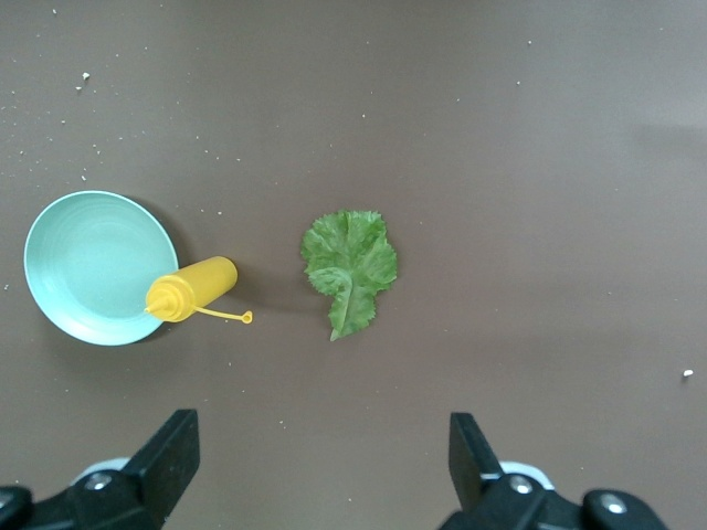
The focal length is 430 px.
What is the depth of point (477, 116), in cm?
51.3
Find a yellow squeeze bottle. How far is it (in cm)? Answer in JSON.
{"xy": [180, 293], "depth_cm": 40.7}
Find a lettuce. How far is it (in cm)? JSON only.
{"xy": [349, 256], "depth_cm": 53.7}
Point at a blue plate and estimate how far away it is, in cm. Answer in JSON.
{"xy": [96, 248], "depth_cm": 55.1}
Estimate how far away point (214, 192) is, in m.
0.538
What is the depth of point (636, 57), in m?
0.496
